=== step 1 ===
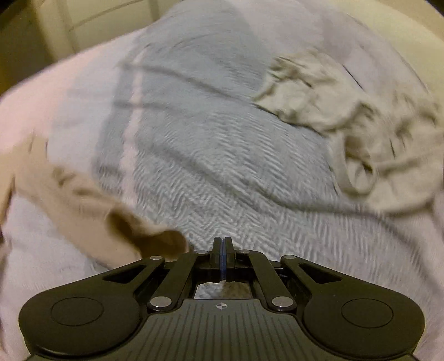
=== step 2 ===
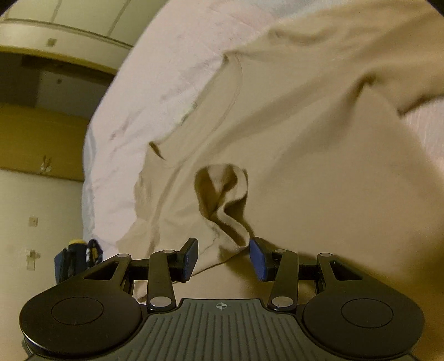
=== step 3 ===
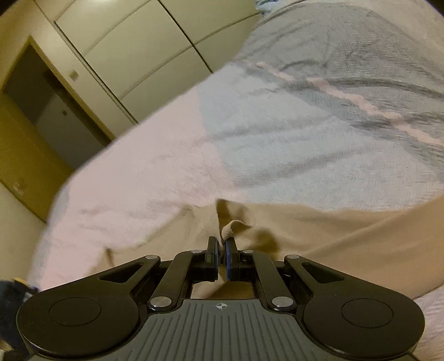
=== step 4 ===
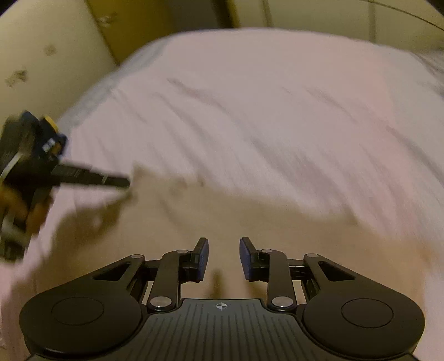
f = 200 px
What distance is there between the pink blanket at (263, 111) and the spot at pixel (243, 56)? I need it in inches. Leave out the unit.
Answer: 12.5
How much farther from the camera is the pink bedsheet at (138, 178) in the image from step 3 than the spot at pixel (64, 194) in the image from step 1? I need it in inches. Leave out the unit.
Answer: 11.8
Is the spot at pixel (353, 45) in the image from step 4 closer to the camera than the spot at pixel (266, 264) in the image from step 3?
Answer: no
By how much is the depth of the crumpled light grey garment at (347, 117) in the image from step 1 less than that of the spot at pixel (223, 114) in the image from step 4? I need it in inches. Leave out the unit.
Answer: 4.2
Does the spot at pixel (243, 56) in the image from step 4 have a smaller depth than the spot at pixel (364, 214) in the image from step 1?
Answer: no
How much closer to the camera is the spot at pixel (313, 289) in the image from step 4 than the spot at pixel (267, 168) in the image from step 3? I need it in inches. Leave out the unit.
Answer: 9.1
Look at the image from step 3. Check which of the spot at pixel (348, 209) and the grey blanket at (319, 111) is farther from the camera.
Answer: grey blanket at (319, 111)
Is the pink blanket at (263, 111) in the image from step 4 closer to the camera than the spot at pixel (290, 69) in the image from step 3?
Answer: yes
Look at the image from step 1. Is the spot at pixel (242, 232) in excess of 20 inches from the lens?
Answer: no
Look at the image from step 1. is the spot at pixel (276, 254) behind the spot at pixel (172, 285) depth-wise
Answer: yes
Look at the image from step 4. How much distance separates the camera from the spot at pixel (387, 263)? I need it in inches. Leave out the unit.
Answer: 5.9
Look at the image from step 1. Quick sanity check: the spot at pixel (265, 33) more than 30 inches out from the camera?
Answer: no
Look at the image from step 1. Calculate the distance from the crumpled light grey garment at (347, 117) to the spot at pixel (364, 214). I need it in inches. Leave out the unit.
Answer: 6.3
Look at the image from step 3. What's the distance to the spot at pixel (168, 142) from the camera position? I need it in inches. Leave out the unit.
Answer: 22.7
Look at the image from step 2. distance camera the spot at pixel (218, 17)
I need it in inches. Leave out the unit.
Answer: 10.9
